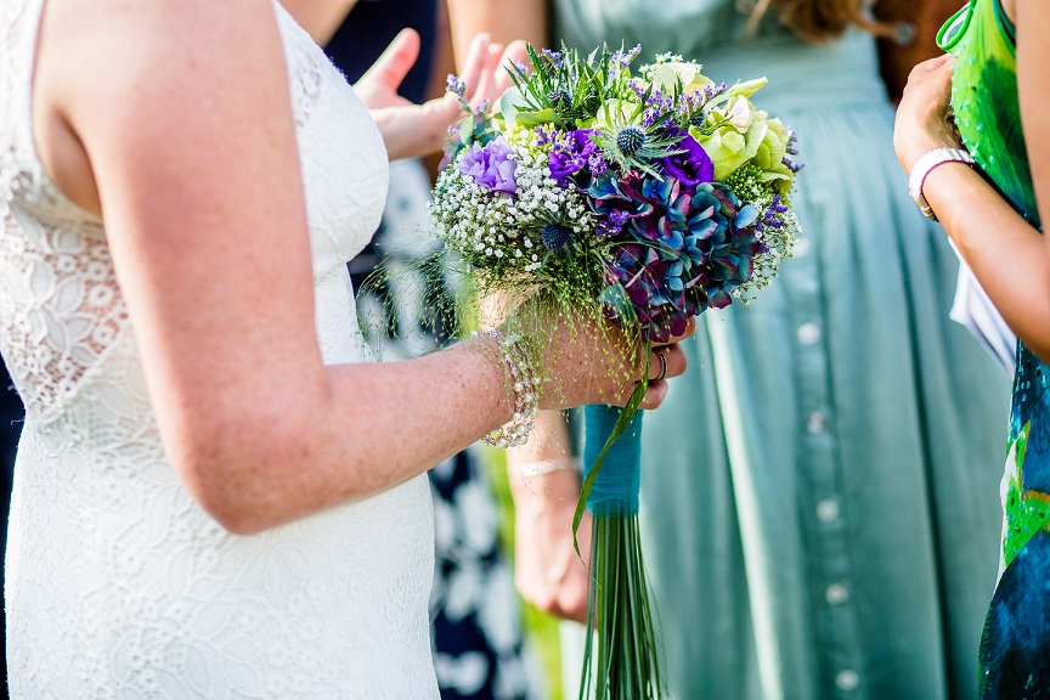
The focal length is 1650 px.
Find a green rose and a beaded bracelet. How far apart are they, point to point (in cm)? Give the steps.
Green rose: pixel (730, 135), depth ≈ 115.2 cm
Beaded bracelet: pixel (520, 389), depth ≈ 109.5 cm
Difference in the image plane ≈ 22.9 cm
Depth difference = 115.2 − 109.5 = 5.7 cm
Straight-line distance = √(difference in the image plane² + depth difference²) = √(22.9² + 5.7²) = 23.6 cm
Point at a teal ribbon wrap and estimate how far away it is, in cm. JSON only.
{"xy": [615, 462], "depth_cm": 128.0}
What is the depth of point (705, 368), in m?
1.61
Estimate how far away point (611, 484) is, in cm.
127.3
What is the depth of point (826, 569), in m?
1.60
